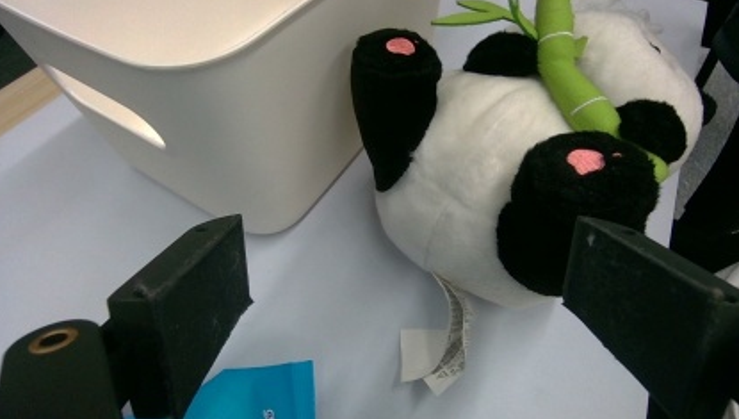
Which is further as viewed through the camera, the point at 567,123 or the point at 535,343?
the point at 535,343

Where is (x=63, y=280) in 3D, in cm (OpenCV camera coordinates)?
(-20.1, 4.7, 25.3)

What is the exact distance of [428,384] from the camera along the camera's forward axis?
0.662 feet

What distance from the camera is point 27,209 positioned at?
285 millimetres

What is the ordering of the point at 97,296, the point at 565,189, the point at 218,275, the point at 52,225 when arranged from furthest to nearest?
the point at 52,225, the point at 97,296, the point at 565,189, the point at 218,275

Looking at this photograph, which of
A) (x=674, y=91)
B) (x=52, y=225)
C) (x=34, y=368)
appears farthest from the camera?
(x=52, y=225)

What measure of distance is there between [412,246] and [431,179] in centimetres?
4.2

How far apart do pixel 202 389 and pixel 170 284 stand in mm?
116

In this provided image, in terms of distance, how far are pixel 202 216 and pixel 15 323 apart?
0.124 meters

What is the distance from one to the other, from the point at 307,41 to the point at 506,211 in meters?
0.116

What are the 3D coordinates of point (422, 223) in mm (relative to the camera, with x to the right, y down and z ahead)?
(27, 7, 198)

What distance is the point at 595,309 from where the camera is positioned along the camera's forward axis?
0.085 m

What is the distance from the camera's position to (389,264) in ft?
0.843

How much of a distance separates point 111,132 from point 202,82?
139 millimetres

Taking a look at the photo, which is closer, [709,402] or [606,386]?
[709,402]

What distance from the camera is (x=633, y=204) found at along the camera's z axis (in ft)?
0.389

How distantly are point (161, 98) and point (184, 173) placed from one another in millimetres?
75

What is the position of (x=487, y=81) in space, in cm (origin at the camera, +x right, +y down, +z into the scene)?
(6.0, -6.5, 19.6)

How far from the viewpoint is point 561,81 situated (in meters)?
0.183

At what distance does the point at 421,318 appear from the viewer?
9.35 inches

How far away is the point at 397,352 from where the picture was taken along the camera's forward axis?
0.745 ft

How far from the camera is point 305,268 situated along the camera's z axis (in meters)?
0.257

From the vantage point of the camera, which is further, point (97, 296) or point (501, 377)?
point (97, 296)
